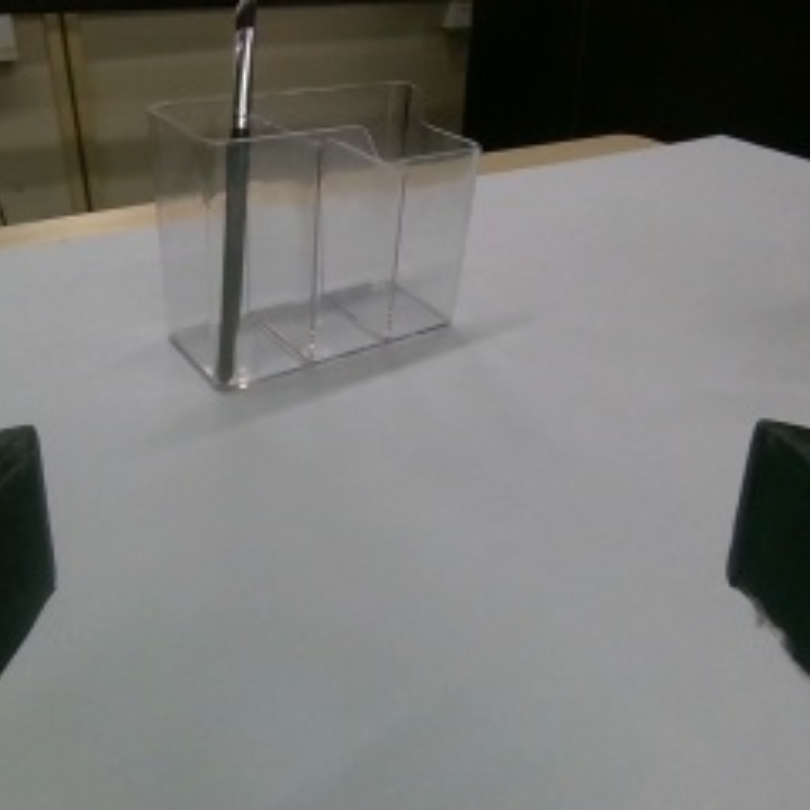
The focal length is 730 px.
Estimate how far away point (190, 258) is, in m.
0.283
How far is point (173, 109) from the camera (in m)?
0.282
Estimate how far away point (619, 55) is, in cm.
136.7
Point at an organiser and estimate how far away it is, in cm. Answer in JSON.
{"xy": [349, 177], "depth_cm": 27.6}
